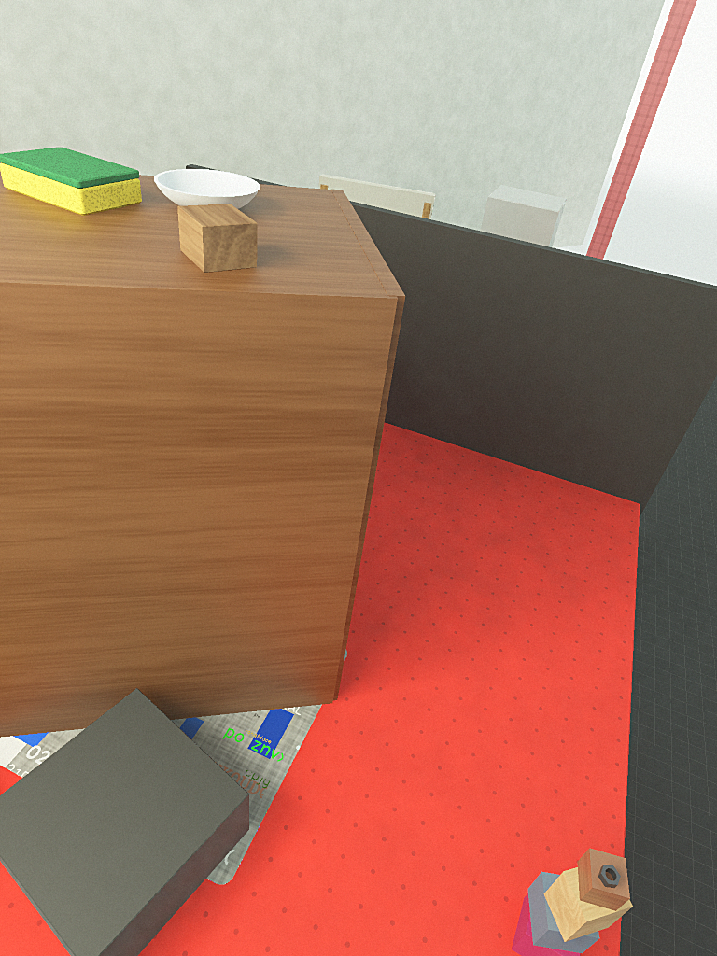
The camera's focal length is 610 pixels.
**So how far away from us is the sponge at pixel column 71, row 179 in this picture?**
The distance from the camera to the sponge at pixel column 71, row 179 is 45.8 cm.

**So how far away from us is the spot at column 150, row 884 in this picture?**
The distance from the camera to the spot at column 150, row 884 is 49.5 cm.

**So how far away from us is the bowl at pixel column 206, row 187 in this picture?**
The distance from the camera to the bowl at pixel column 206, row 187 is 54.7 cm.

